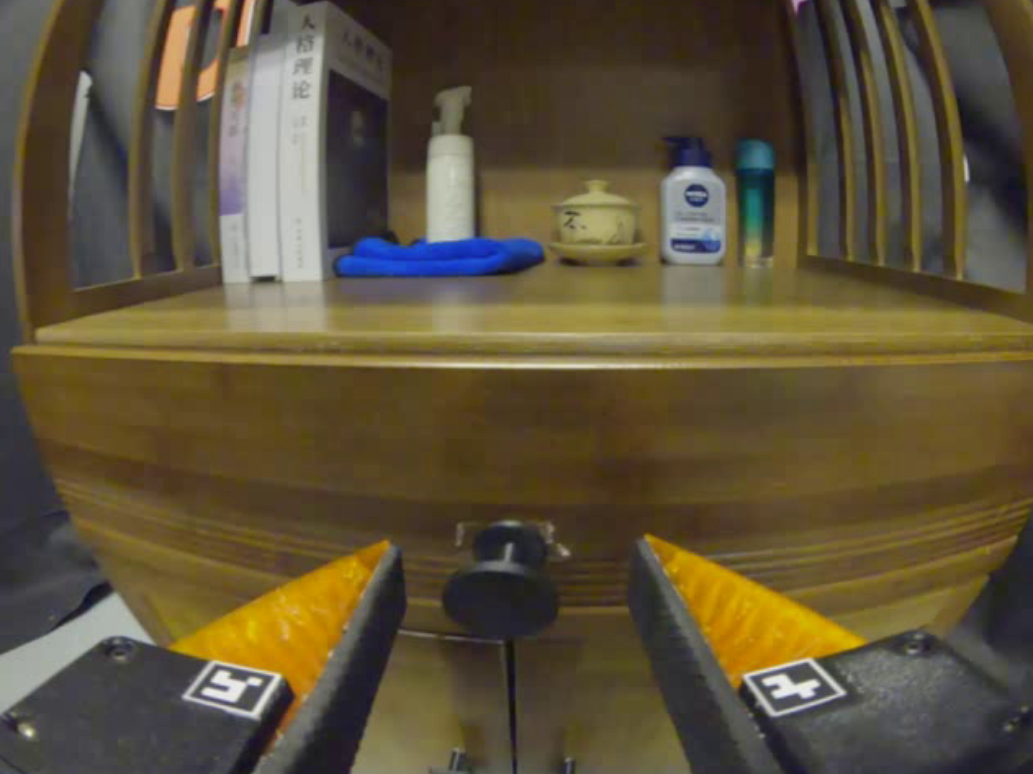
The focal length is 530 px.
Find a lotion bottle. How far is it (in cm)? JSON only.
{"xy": [694, 205], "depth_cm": 44.4}
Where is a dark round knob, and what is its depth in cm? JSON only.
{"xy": [503, 585], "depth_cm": 14.7}
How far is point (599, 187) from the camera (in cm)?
44.1
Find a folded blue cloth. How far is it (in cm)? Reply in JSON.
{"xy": [437, 257], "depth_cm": 38.4}
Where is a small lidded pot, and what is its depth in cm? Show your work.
Position in the image: (595, 221)
Endpoints: (555, 222), (639, 222)
Size in the image = 639 - 555 = 84 px
True size ≈ 7.0 cm
Distance from the camera = focal length × true size / size in the image = 530 × 7.0 / 84 = 44.2 cm
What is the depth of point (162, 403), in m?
0.189
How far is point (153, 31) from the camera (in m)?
0.237
